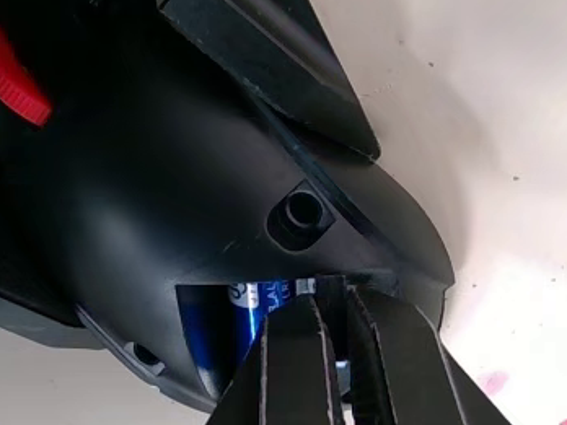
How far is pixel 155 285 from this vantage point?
0.11 m

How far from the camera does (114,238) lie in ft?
0.36

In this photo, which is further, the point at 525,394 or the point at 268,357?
the point at 525,394

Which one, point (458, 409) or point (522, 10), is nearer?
point (458, 409)

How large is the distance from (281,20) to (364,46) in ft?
0.10

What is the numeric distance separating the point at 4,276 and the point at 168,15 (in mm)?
58

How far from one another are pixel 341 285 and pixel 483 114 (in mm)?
43

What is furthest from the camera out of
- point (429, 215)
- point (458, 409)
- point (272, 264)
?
point (429, 215)

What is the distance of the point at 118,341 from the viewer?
0.389ft

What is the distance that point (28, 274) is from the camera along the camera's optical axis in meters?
0.12

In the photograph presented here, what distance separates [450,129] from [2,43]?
0.270 ft

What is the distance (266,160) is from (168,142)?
16 mm

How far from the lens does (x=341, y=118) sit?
0.10 m

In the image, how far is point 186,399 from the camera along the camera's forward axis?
12.1 centimetres

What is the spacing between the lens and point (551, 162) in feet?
0.39

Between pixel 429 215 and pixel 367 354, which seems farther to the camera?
pixel 429 215

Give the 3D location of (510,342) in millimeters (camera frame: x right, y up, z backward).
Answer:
(47, -27, -131)

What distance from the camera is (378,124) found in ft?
0.41

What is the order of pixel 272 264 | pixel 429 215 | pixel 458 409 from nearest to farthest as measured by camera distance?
pixel 458 409 < pixel 272 264 < pixel 429 215

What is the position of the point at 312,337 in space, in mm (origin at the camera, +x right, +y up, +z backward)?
(4, -17, -84)

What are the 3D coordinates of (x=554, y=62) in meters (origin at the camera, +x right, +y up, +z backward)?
(0.047, 0.026, -0.113)

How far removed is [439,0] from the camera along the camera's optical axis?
0.384 feet
